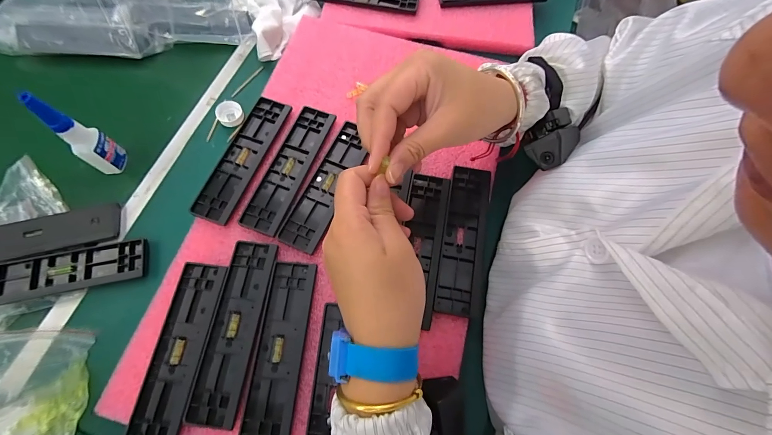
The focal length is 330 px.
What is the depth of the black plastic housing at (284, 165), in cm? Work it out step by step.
Endpoints: (321, 111), (255, 230)
Actual size ~ 15.1 cm
Size in pixels = sqrt((321 - 255)**2 + (230 - 111)**2) = 136 px
Distance = focal length * actual size / size in pixels = 330 * 15.1 / 136 = 36.6 cm
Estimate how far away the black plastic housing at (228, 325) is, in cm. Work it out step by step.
Endpoints: (257, 243), (208, 427)
Actual size ~ 17.4 cm
Size in pixels = sqrt((257 - 208)**2 + (427 - 243)**2) = 190 px
Distance = focal length * actual size / size in pixels = 330 * 17.4 / 190 = 30.2 cm
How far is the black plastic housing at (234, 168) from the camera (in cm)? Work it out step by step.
Endpoints: (273, 101), (206, 219)
Actual size ~ 15.2 cm
Size in pixels = sqrt((273 - 206)**2 + (219 - 101)**2) = 136 px
Distance = focal length * actual size / size in pixels = 330 * 15.2 / 136 = 36.9 cm
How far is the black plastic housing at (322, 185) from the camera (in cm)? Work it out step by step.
Endpoints: (355, 125), (287, 245)
Actual size ~ 15.0 cm
Size in pixels = sqrt((355 - 287)**2 + (245 - 125)**2) = 138 px
Distance = focal length * actual size / size in pixels = 330 * 15.0 / 138 = 35.9 cm
